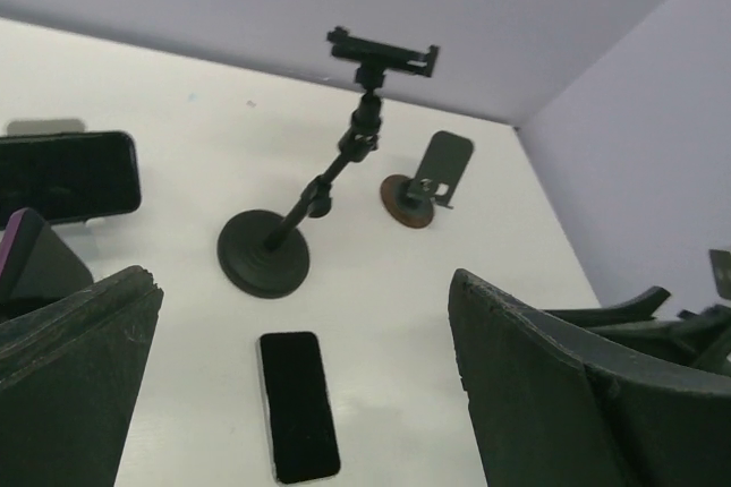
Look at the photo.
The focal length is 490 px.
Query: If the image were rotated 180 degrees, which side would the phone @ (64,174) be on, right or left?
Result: Right
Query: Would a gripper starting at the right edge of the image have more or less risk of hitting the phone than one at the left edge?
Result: Less
